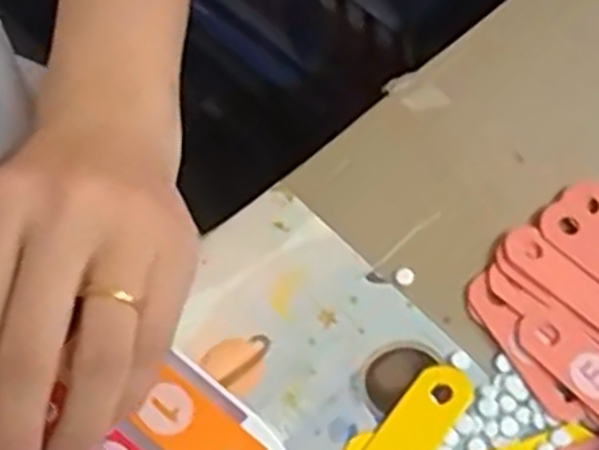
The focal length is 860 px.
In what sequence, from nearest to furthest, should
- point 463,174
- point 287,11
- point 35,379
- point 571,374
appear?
point 35,379 < point 571,374 < point 463,174 < point 287,11

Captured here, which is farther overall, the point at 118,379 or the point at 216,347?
the point at 216,347

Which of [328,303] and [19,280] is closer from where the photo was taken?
[19,280]

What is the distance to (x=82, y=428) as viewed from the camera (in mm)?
249

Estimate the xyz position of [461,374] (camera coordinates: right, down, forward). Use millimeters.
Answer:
(64, 59, 336)

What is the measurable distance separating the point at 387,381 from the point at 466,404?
0.032m

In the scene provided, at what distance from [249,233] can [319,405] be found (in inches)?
3.19

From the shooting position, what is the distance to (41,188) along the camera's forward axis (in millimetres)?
253

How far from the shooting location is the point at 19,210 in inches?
9.89

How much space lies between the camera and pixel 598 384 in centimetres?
32.8

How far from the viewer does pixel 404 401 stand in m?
0.332

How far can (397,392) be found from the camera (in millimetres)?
337

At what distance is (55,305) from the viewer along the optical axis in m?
0.246

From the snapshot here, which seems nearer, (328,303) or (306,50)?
(328,303)

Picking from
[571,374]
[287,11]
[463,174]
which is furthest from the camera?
[287,11]

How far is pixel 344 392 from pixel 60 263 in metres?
0.136

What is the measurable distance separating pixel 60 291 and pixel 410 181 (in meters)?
0.181

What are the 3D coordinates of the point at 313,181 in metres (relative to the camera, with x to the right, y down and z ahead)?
(0.006, -0.019, 0.378)

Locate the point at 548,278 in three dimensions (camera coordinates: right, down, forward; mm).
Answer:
(103, 22, 352)

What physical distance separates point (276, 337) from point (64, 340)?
0.118 metres

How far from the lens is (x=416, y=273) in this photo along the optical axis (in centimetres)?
35.8

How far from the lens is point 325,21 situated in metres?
0.714

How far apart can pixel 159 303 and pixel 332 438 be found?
10.8 centimetres
